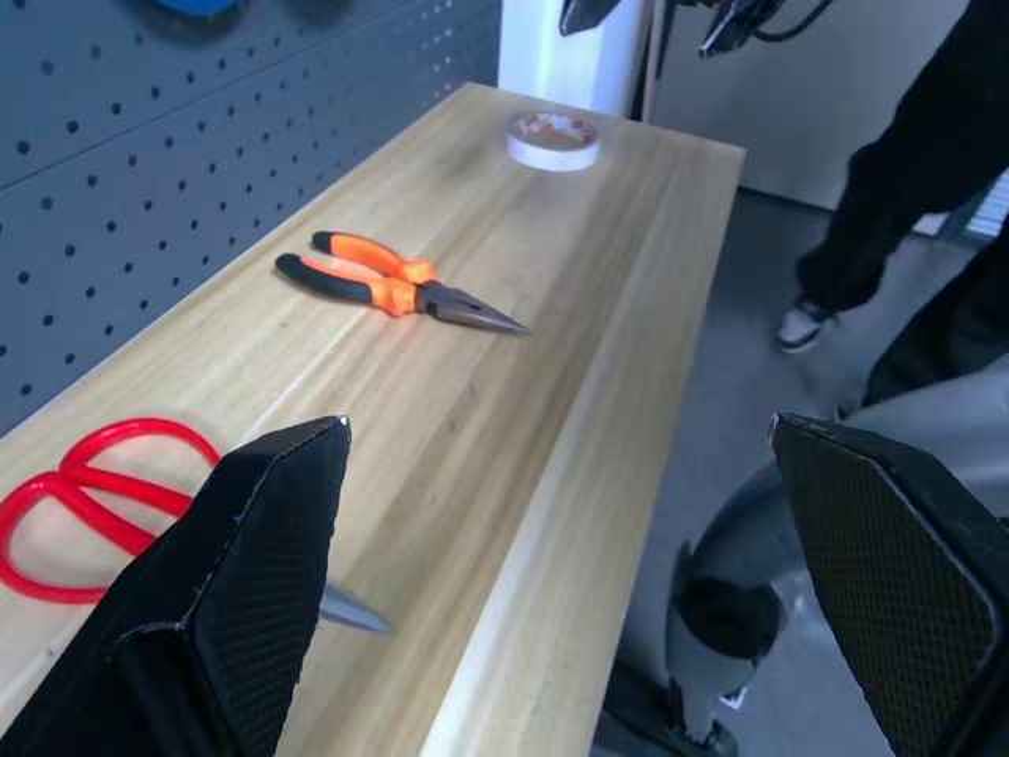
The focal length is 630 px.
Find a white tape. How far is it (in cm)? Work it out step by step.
Position in the image: (544, 141)
Endpoints: (508, 141), (598, 141)
Span in pixels = 598 − 508 = 90 px
Physical span ≈ 7.7 cm
Distance = focal length × physical span ÷ span in pixels = 630 × 7.7 ÷ 90 = 53.9 cm
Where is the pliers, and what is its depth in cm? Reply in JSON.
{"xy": [404, 284], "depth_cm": 36.3}
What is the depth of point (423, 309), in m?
0.365
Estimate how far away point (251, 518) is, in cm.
6.8
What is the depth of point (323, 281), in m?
0.360
